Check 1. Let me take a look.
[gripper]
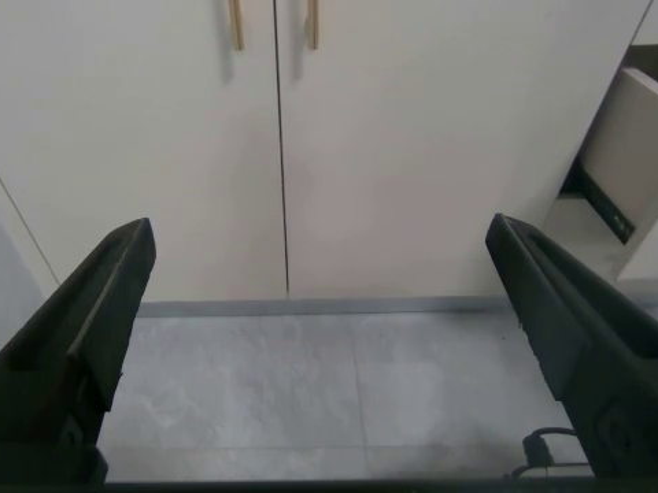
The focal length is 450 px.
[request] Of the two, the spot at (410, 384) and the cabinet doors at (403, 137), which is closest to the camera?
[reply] The cabinet doors at (403, 137).
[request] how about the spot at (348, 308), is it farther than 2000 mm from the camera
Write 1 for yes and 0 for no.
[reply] 0
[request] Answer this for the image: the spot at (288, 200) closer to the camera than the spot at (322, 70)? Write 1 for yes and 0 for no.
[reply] 0
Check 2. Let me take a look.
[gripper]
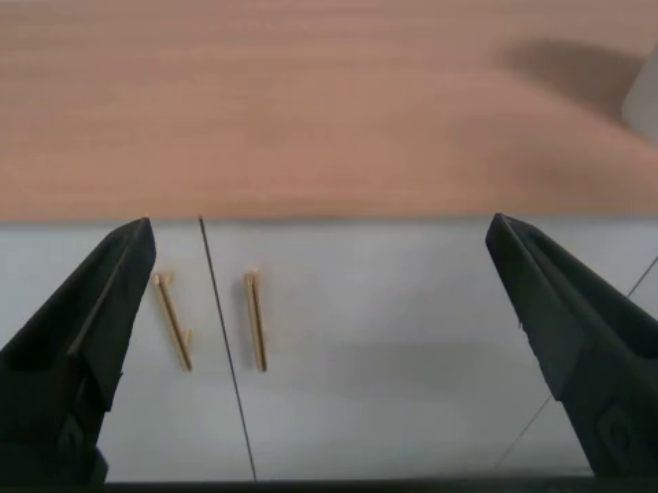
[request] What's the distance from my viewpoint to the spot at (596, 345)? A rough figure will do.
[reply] 86 mm.
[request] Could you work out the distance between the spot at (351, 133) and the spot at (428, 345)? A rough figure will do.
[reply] 239 mm.
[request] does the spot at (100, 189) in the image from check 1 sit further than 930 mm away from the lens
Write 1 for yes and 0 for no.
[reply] 0
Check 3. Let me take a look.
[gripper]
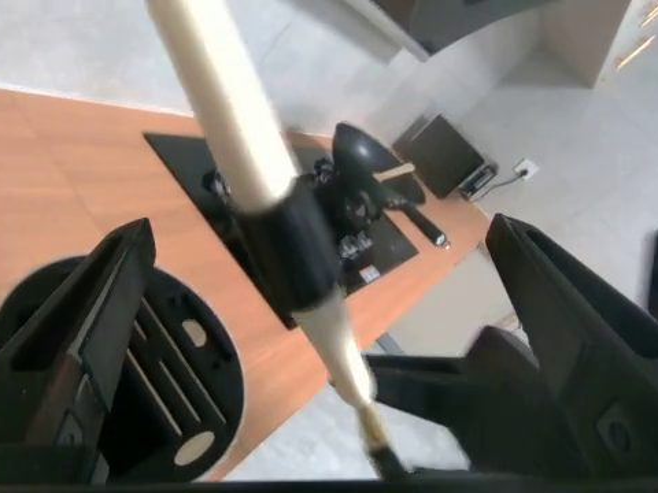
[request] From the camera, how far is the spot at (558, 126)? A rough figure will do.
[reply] 1827 mm.
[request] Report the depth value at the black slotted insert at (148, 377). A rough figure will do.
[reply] 231 mm.
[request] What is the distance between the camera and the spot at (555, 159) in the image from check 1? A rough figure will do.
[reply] 670 mm.
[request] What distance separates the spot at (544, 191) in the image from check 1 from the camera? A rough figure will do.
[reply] 714 mm.
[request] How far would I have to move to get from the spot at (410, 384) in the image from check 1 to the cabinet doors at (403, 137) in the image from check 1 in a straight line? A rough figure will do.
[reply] 475 mm.
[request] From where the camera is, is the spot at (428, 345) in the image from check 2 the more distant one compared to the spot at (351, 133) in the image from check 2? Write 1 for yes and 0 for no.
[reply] 1
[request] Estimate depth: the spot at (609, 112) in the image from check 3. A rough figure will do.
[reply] 1765 mm.
